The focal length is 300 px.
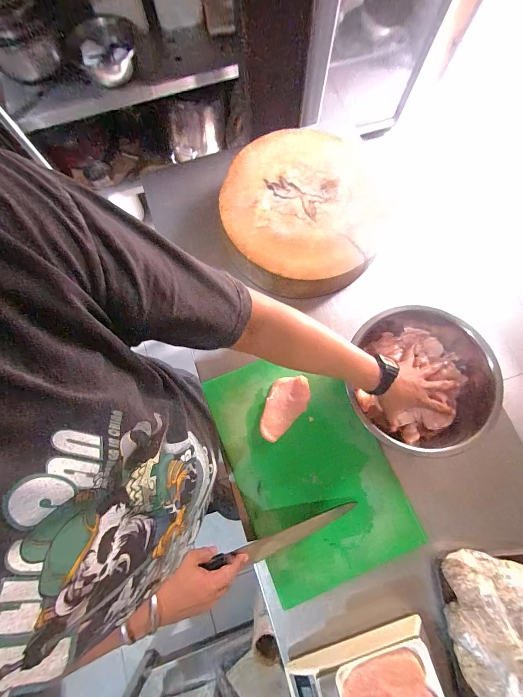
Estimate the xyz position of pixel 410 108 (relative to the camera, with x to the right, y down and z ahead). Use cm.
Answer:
(69.5, -112.0, 139.0)

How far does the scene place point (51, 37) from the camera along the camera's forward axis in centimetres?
88.2

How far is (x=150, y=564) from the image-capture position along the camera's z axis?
1.037ft

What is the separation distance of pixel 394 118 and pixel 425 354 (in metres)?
1.405

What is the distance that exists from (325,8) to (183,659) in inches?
93.90

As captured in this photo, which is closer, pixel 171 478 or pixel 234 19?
pixel 171 478

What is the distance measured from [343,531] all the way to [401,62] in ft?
5.863

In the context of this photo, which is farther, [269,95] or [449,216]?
[449,216]

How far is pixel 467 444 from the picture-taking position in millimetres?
517

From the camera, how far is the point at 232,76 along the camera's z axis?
108.1cm

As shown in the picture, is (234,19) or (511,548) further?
(234,19)

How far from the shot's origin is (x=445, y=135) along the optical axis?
152.8cm

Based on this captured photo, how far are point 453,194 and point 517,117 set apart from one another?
16.62 inches

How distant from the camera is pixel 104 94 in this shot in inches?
40.70

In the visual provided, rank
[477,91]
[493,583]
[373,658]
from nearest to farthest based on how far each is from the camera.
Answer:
[373,658]
[493,583]
[477,91]

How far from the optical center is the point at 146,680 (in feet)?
3.532

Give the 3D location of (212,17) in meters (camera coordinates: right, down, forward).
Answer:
(-0.169, -1.134, 1.019)

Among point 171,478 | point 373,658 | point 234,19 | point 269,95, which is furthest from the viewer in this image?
point 269,95

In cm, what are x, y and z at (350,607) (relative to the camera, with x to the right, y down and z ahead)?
(16.7, 48.6, 55.9)

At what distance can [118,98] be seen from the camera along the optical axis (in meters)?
1.051

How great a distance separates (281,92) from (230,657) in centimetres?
221.7

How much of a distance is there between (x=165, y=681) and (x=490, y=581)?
1.225m

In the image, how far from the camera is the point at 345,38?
116.3 centimetres
